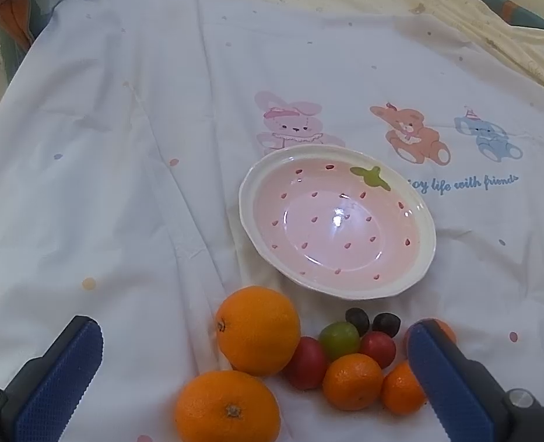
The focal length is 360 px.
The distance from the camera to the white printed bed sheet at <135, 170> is 34.2 centimetres.
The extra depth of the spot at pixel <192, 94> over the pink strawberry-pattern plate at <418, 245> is 11.6 centimetres.
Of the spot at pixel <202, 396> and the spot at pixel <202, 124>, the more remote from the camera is the spot at pixel <202, 124>.
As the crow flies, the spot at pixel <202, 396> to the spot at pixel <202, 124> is 32.2 centimetres.
